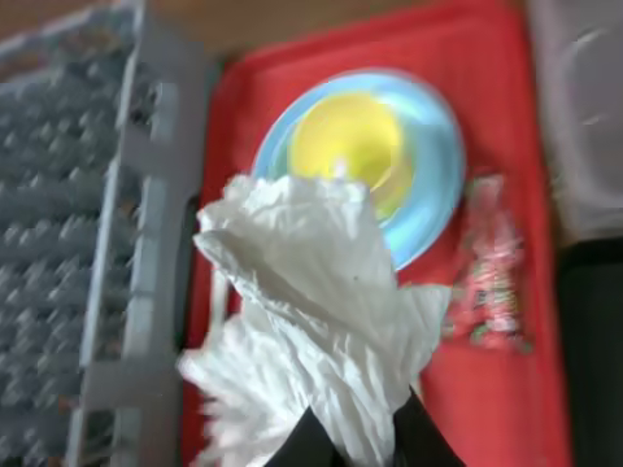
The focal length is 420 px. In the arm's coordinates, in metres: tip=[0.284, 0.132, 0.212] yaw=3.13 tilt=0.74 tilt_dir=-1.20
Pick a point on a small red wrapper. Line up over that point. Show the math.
Small red wrapper: pixel (493, 274)
Where the gripper would land: (468, 354)
Offset right in the image ≈ 0.021 m
Offset up in the image ≈ 0.055 m
Image right, in the arm's axes = (cos(yaw), sin(yaw)) = (cos(3.13), sin(3.13)) = (-1.000, 0.012)
Image up, in the arm's axes = (-sin(yaw), cos(yaw)) = (-0.012, -1.000)
Move = offset right × image right + offset up × image up = 0.021 × (-1.000, 0.012) + 0.055 × (-0.012, -1.000) = (-0.022, -0.055) m
New position = tip + move = (0.284, 0.132) + (-0.022, -0.055) = (0.262, 0.077) m
Distance to move = √((-0.022)² + (-0.055)²) = 0.059 m
Lined up already (within 0.02 m)? 0.059 ≥ 0.02, so no
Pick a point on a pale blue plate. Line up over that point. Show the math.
Pale blue plate: pixel (435, 156)
Where the gripper would land: (468, 354)
Offset right in the image ≈ -0.016 m
Offset up in the image ≈ 0.148 m
Image right, in the arm's axes = (cos(yaw), sin(yaw)) = (cos(3.13), sin(3.13)) = (-1.000, 0.012)
Image up, in the arm's axes = (-sin(yaw), cos(yaw)) = (-0.012, -1.000)
Move = offset right × image right + offset up × image up = -0.016 × (-1.000, 0.012) + 0.148 × (-0.012, -1.000) = (0.014, -0.148) m
New position = tip + move = (0.284, 0.132) + (0.014, -0.148) = (0.298, -0.016) m
Distance to move = √(0.014² + (-0.148)²) = 0.149 m
Lined up already (within 0.02 m)? 0.149 ≥ 0.02, so no
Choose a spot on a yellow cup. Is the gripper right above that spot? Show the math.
Yellow cup: pixel (351, 144)
Where the gripper would land: (468, 354)
Offset right in the image ≈ -0.060 m
Offset up in the image ≈ 0.134 m
Image right, in the arm's axes = (cos(yaw), sin(yaw)) = (cos(3.13), sin(3.13)) = (-1.000, 0.012)
Image up, in the arm's axes = (-sin(yaw), cos(yaw)) = (-0.012, -1.000)
Move = offset right × image right + offset up × image up = -0.060 × (-1.000, 0.012) + 0.134 × (-0.012, -1.000) = (0.058, -0.135) m
New position = tip + move = (0.284, 0.132) + (0.058, -0.135) = (0.342, -0.003) m
Distance to move = √(0.058² + (-0.135)²) = 0.147 m
Lined up (within 0.02 m)? 0.147 ≥ 0.02, so no
